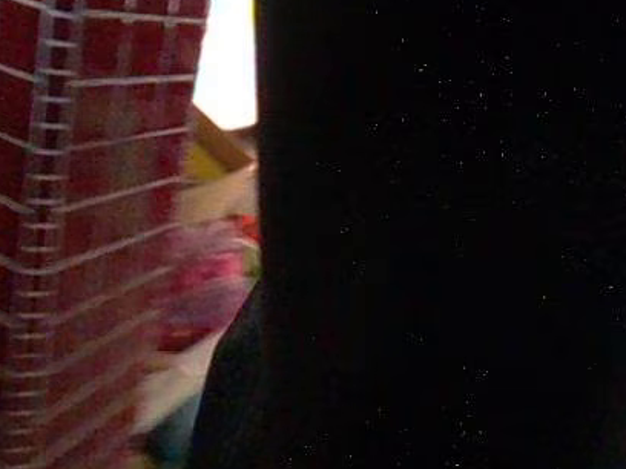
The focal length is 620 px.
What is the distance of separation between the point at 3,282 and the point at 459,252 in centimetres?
47.6

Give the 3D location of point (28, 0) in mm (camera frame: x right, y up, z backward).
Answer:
(-180, 148, -392)

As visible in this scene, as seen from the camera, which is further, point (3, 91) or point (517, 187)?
point (3, 91)

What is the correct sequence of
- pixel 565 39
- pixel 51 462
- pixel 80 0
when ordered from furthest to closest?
pixel 51 462 → pixel 80 0 → pixel 565 39

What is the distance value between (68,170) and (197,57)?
5.79 inches

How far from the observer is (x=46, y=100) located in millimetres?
408

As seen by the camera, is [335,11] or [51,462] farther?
[51,462]

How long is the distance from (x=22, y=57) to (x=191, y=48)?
0.135 metres

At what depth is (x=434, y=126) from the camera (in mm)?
61

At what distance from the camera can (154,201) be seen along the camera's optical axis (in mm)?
533

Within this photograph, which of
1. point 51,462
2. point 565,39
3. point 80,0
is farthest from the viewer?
point 51,462

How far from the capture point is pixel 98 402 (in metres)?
0.574

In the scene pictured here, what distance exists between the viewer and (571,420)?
0.060 metres

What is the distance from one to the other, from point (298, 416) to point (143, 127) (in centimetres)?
45.4

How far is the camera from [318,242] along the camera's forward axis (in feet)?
0.205

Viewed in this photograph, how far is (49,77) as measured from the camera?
0.401 meters

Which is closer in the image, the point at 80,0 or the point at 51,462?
the point at 80,0

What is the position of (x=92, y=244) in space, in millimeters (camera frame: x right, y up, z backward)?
(-167, -7, -485)

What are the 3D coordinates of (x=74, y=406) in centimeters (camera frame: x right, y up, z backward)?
(-19.9, -14.3, -54.6)

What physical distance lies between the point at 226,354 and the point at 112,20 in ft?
1.296

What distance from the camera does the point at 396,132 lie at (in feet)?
0.204

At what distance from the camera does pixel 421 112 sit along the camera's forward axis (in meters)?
0.061
